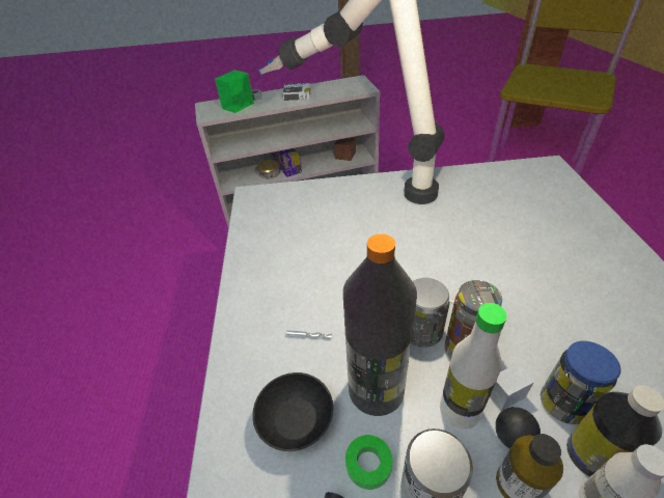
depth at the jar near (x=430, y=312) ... 624 millimeters
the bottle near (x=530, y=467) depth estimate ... 457 millimeters
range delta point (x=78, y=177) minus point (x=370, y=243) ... 1937 millimeters
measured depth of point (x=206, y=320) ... 1543 millimeters
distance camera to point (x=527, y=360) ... 660 millimeters
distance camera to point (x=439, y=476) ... 443 millimeters
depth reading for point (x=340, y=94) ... 1357 millimeters
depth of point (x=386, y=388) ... 553 millimeters
